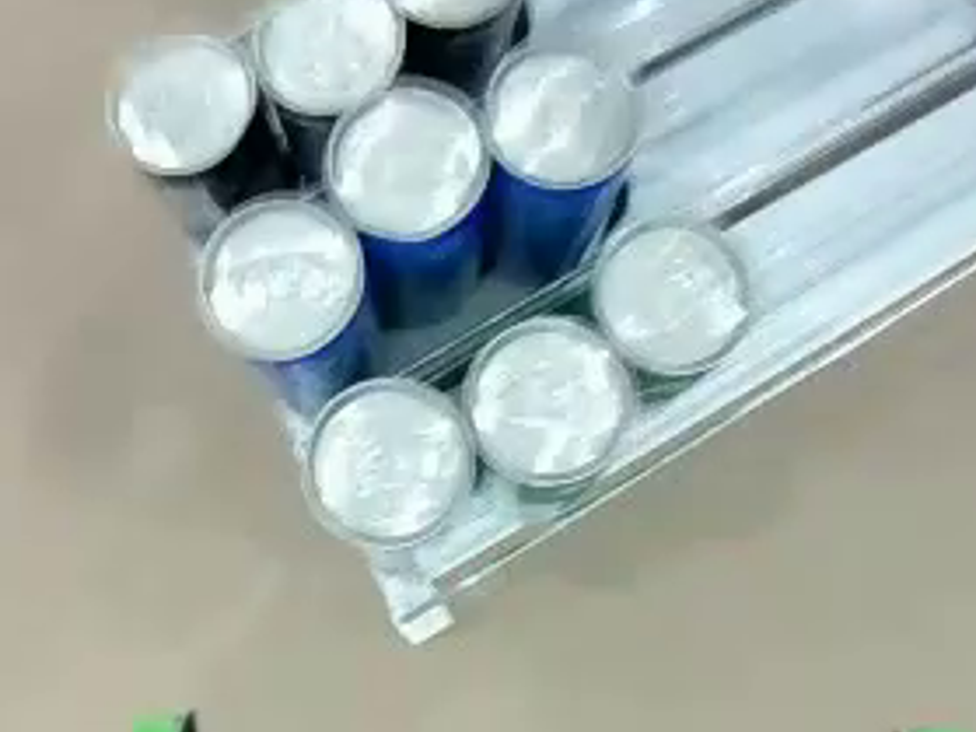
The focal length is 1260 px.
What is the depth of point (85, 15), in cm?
54.4
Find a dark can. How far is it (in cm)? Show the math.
Pixel: (404, 169)
Opposite edges: (353, 226), (487, 174)
Apparent span = √((487 - 353)² + (226 - 174)²) = 144 px
True span ≈ 4.5 cm
Depth = focal length × true span / apparent span = 1260 × 4.5 / 144 = 39.4 cm
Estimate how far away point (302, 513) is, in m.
0.520
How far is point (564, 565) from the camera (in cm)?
52.1
